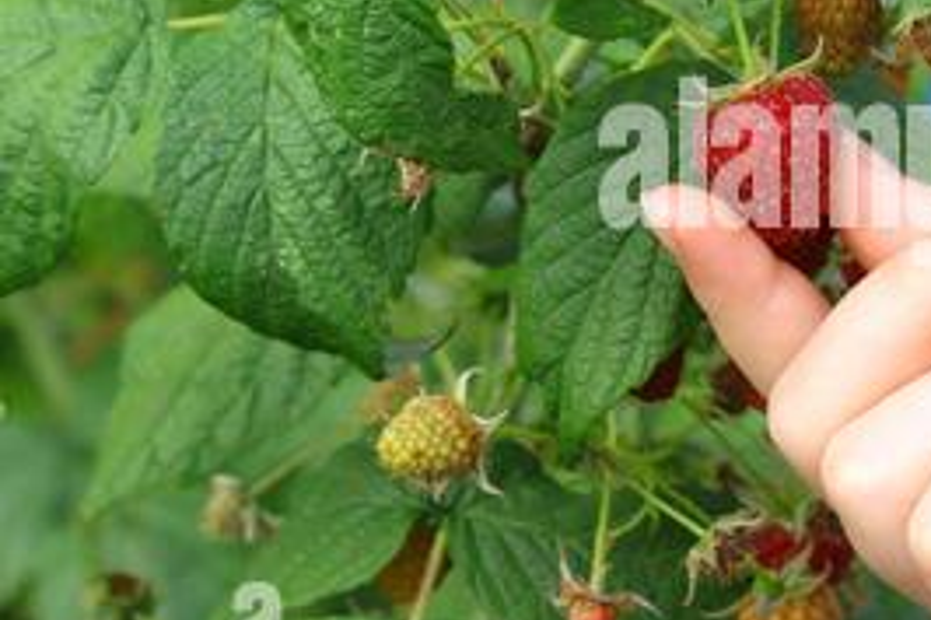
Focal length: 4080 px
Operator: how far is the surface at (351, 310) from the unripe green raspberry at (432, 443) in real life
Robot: 3.2 cm
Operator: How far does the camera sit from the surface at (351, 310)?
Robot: 65.0 cm
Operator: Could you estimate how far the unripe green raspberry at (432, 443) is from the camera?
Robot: 67.1 cm
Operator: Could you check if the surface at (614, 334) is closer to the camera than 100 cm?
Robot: yes
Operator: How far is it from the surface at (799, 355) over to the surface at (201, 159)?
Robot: 10.5 cm
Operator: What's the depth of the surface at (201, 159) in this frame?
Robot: 65.3 cm
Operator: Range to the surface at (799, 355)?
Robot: 62.4 cm
